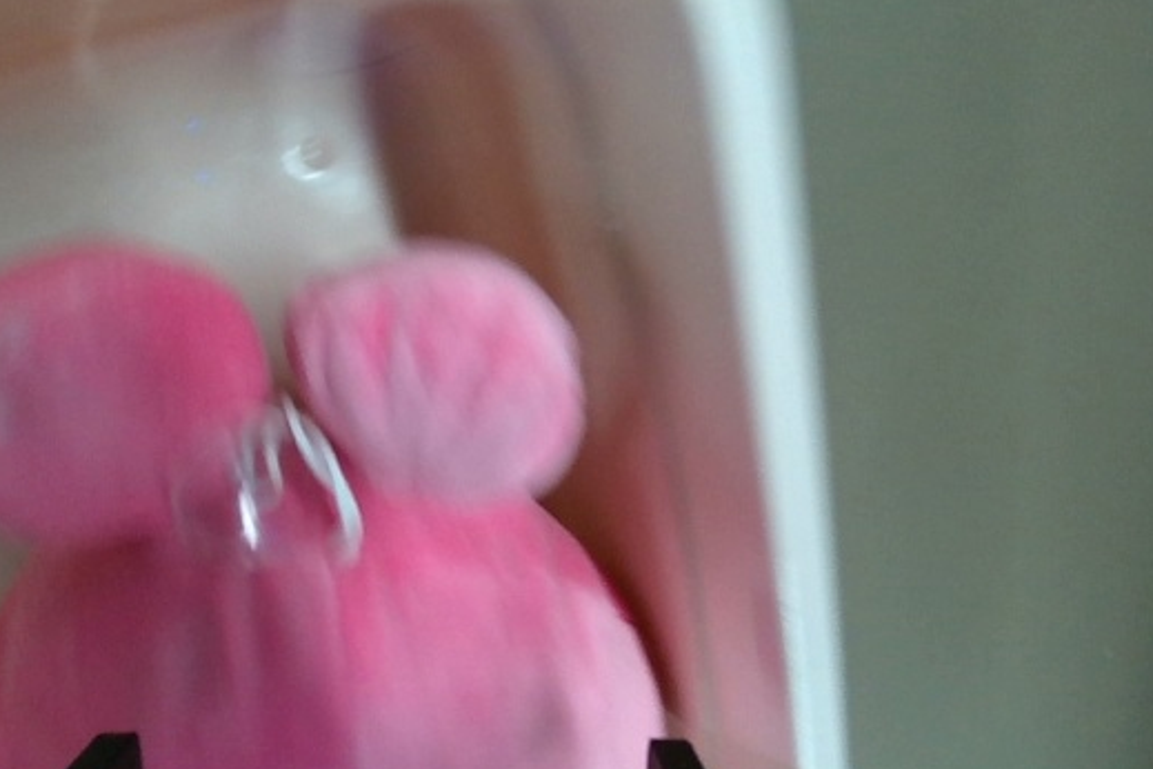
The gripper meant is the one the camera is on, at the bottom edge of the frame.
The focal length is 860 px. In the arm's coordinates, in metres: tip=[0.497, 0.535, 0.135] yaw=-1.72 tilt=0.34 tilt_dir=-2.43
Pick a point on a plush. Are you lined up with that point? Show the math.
Plush: at (303, 647)
Going straight down, the gripper lands at: (384, 699)
Offset right in the picture ≈ -0.015 m
Offset up in the picture ≈ 0.011 m
Picture right, in the arm's axes = (cos(yaw), sin(yaw)) = (cos(-1.72), sin(-1.72)) = (-0.149, -0.989)
Picture up, in the arm's axes = (-sin(yaw), cos(yaw)) = (0.989, -0.149)
Move = offset right · picture right + offset up · picture up = -0.015 · (-0.149, -0.989) + 0.011 · (0.989, -0.149) = (0.013, 0.013) m
New position = tip + move = (0.497, 0.535) + (0.013, 0.013) = (0.510, 0.548) m
Distance to move = √(0.013² + 0.013²) = 0.018 m
Lined up (within 0.02 m)? 0.018 < 0.02, so yes
